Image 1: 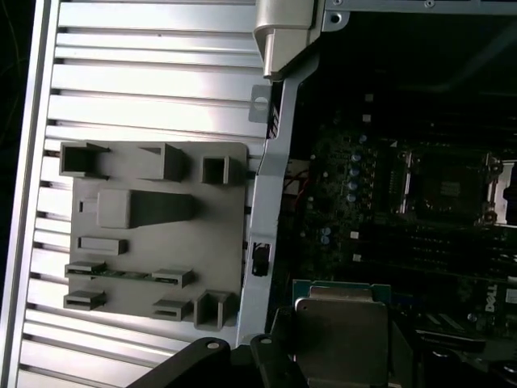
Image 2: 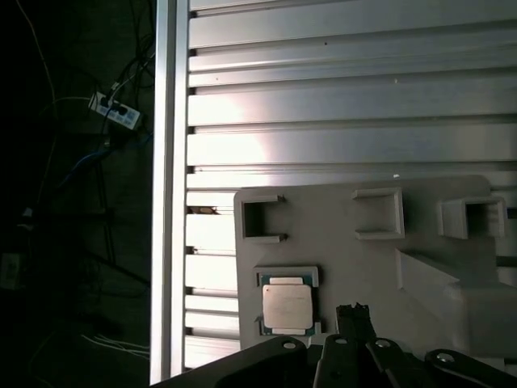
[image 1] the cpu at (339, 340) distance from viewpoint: 13.4 centimeters
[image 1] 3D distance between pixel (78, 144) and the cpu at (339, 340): 31.4 centimeters
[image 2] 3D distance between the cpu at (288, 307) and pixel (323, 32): 24.8 centimeters
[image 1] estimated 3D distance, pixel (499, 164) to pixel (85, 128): 42.2 centimeters
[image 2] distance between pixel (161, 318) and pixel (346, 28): 32.3 centimeters
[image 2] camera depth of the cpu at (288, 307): 27.0 centimeters
